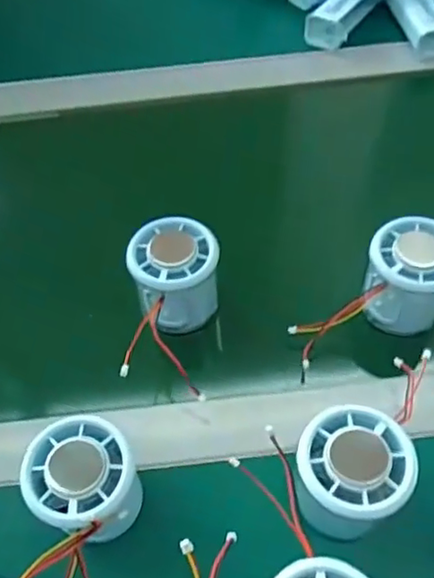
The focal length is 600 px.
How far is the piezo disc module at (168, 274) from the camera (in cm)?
39.3
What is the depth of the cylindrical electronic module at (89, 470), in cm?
31.9
